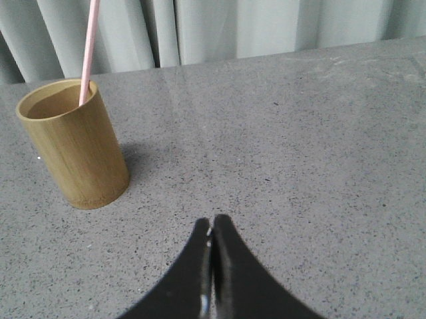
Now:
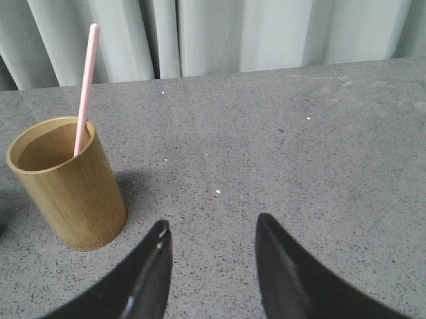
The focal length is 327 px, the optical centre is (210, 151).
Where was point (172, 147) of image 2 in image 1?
[171, 122]
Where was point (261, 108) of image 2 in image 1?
[256, 87]
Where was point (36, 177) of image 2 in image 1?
[43, 124]
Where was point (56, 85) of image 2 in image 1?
[62, 76]
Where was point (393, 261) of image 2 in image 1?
[384, 205]
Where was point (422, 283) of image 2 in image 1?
[413, 222]
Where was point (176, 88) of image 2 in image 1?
[175, 74]
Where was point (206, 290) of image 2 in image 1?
hidden
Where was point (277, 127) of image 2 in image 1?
[272, 101]
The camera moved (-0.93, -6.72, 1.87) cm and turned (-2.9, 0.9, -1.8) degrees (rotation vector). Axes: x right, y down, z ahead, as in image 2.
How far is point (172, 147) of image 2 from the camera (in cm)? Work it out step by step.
In image 1: (171, 122)
Lens distortion: small
Without the rotation = (171, 122) rotated by (2.9, -0.9, 1.8) degrees = (167, 104)
Parallax in y = 104 − 147 = -43 px
Pixels from centre = 104 − 151 = -47 px
Depth = (focal length × move down − pixels from centre × move ahead) ÷ parallax = (327 × (-6.72) − (-47) × 1.87) ÷ (-43) = (-2197.44 − (-87.89)) ÷ (-43) = -2109.55 ÷ (-43) = 49.1 cm
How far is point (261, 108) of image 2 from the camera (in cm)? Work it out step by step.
In image 1: (256, 87)
Lens distortion: small
Without the rotation = (256, 87) rotated by (2.9, -0.9, 1.8) degrees = (254, 71)
Parallax in y = 71 − 108 = -37 px
Pixels from centre = 71 − 151 = -80 px
Depth = (focal length × move down − pixels from centre × move ahead) ÷ parallax = (327 × (-6.72) − (-80) × 1.87) ÷ (-37) = (-2197.44 − (-149.6)) ÷ (-37) = -2047.84 ÷ (-37) = 55.3 cm
